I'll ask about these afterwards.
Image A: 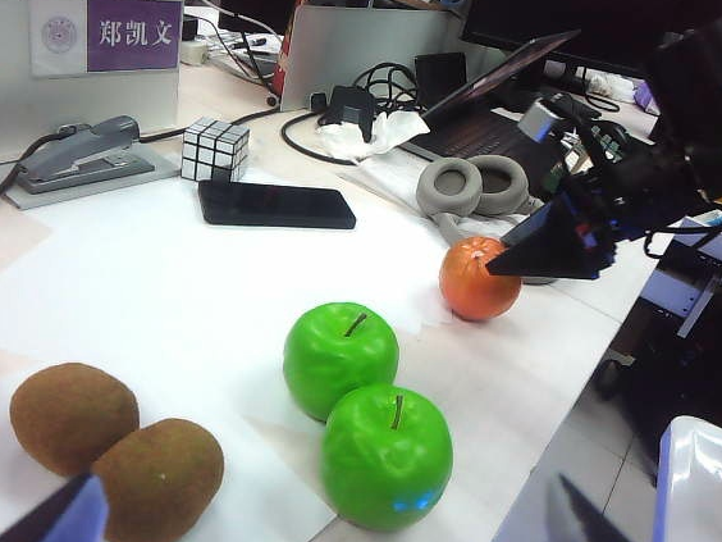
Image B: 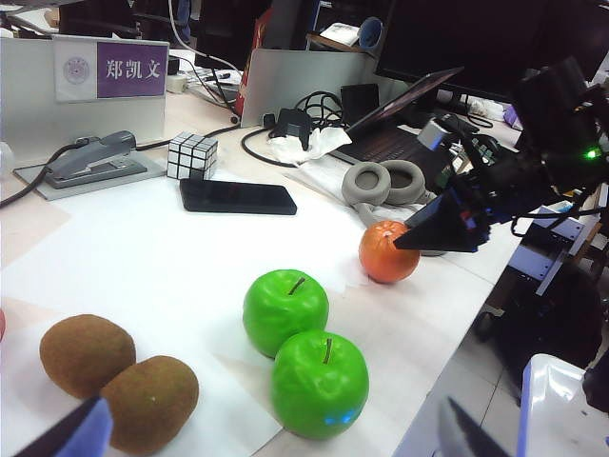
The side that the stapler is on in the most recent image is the left.
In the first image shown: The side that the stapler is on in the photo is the left.
